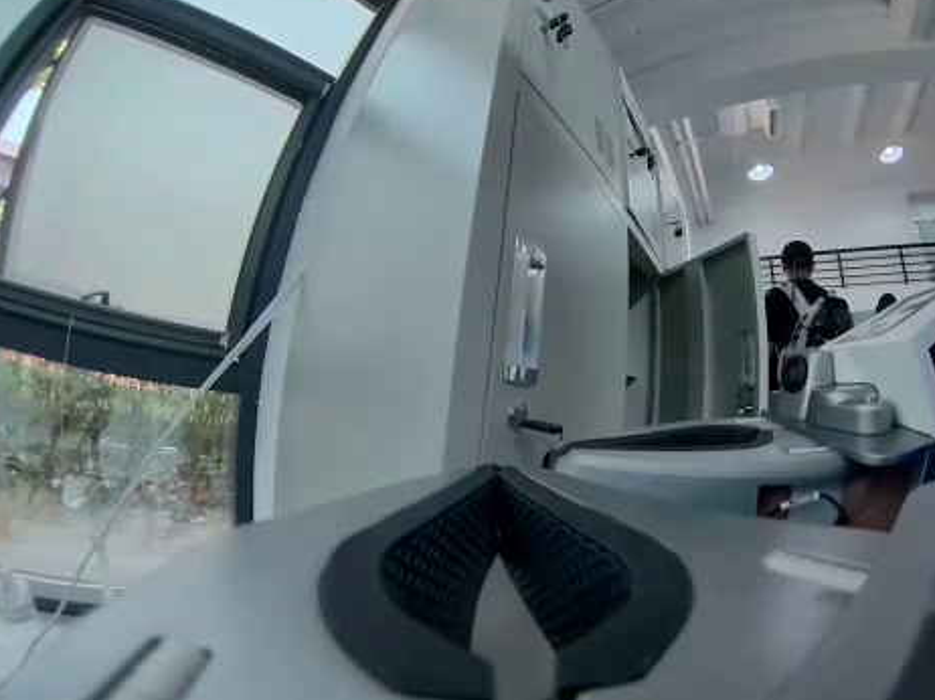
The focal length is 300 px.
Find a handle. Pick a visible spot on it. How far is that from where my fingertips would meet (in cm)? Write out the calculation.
Where the fingertips would meet: pixel (518, 460), depth ≈ 11.0 cm
Handle: pixel (531, 261), depth ≈ 23.8 cm
Forward = object depth − fingertip depth = 23.8 − 11.0 = 12.8 cm
Right of the fingertips ≈ 1.8 cm
Down from the fingertips ≈ -10.0 cm
Total distance = √(forward² + right² + down²) = √(12.8² + 1.8² + (-10.0)²) = 16.3 cm
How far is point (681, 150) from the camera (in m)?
4.406
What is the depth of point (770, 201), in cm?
402.6
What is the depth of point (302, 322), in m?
0.410
